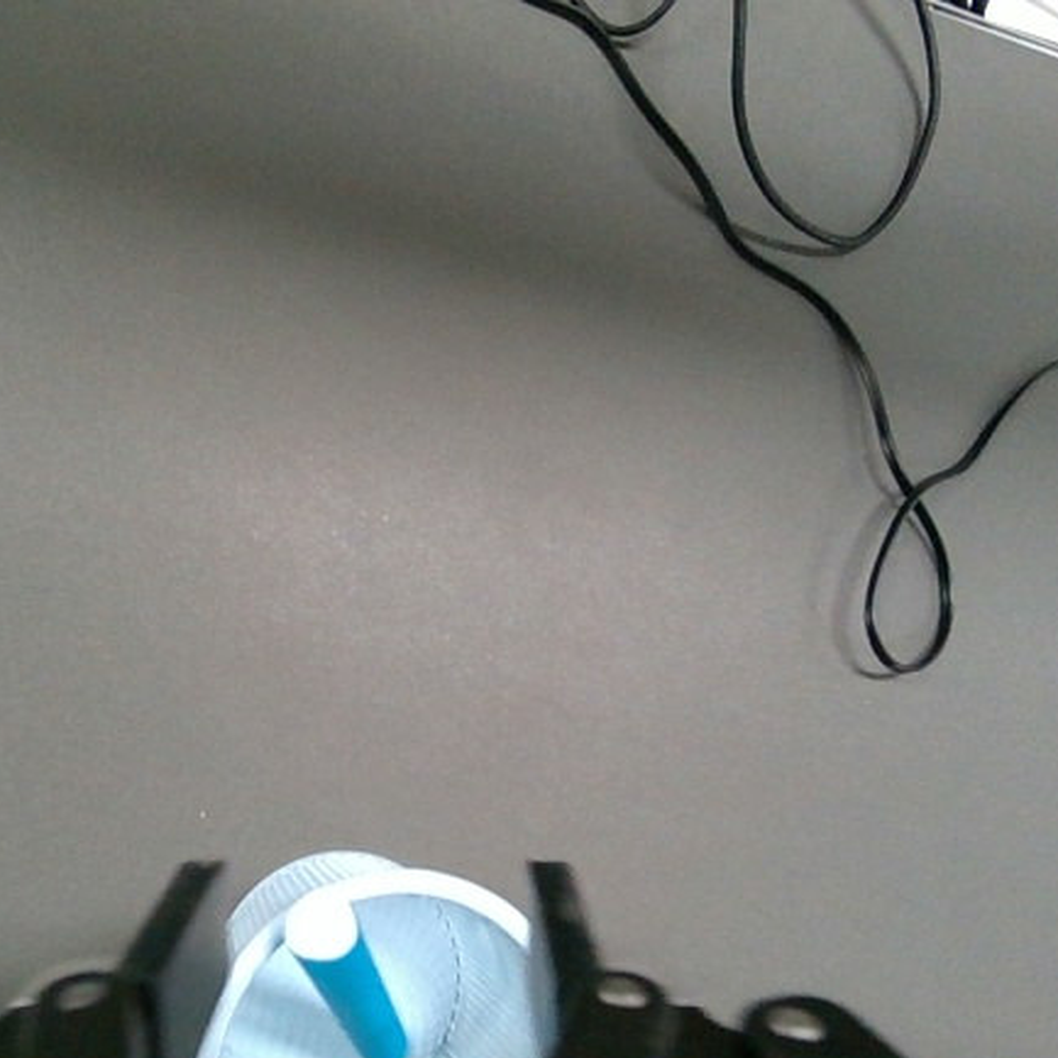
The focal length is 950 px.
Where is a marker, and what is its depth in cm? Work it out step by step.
Position in the image: (326, 939)
Edges: (320, 993), (376, 969)
Size in the image = √((376 - 320)² + (993 - 969)²) = 61 px
Physical size ≈ 1.4 cm
Depth = focal length · physical size / size in the image = 950 · 1.4 / 61 = 21.8 cm
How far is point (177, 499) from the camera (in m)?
0.316
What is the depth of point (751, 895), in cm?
33.9
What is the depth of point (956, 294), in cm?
40.8
